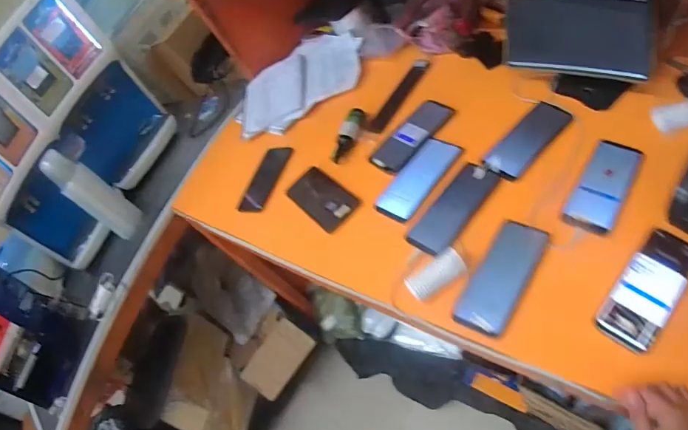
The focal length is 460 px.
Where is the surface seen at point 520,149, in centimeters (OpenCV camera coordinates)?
(26.9, -10.9, 67.7)

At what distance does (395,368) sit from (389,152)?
29.05 inches

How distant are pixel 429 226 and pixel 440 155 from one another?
14.3cm

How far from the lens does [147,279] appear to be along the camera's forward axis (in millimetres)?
1121

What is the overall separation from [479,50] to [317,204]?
454 millimetres

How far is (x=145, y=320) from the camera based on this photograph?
1.415 meters

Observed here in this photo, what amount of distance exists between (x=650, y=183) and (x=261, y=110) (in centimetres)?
85.6

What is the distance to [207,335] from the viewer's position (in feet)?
4.559

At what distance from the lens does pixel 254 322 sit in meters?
1.470

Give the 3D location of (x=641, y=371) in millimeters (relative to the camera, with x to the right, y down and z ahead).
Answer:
(339, 174, 421)

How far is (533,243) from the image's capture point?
0.585 m

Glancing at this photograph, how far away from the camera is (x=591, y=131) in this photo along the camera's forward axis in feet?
2.093

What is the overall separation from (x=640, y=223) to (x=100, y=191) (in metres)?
1.361

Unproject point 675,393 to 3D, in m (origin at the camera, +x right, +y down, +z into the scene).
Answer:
(0.302, 0.159, 0.316)

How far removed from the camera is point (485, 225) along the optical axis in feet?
2.099

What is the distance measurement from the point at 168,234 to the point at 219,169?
230 mm

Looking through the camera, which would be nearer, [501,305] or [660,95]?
[501,305]

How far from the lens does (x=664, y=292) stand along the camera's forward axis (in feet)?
1.474

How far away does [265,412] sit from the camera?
1.466 m
